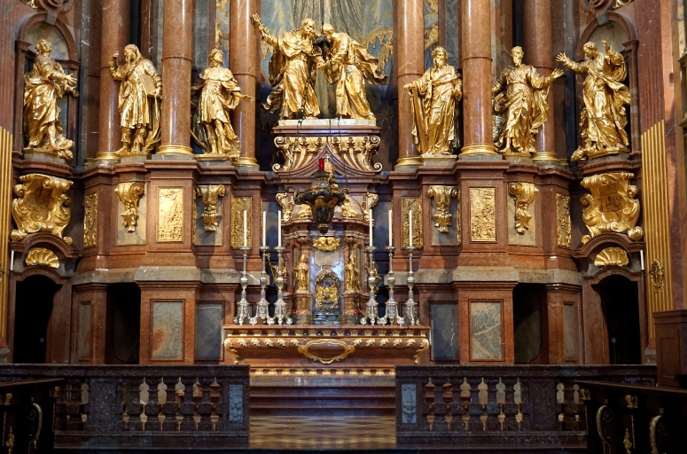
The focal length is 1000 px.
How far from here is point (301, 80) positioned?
18422 millimetres

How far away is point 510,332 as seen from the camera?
16781 millimetres

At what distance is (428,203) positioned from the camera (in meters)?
17.8

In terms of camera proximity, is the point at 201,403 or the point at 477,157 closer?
the point at 201,403

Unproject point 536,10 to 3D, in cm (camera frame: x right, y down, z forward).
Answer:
(359, -402, 1852)

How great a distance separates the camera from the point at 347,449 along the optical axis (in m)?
10.5

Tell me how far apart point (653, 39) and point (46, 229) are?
428 inches

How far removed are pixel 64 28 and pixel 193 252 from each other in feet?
16.2

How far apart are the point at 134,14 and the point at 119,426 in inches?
402

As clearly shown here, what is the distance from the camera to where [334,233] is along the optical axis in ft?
56.3

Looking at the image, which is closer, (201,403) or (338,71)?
(201,403)

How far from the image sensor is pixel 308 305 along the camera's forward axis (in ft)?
55.4

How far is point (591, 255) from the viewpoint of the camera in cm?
1773

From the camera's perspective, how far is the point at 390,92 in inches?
776

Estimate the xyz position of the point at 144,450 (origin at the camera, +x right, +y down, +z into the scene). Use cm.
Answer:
(-219, 247, 1100)

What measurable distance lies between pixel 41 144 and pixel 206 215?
3217 millimetres

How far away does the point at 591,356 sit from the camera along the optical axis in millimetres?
17578

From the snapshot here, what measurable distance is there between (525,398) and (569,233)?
23.4ft

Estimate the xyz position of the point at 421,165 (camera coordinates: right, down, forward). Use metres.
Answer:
(1.42, -1.12, 18.11)

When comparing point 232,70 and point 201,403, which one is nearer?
point 201,403

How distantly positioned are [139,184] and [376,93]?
202 inches
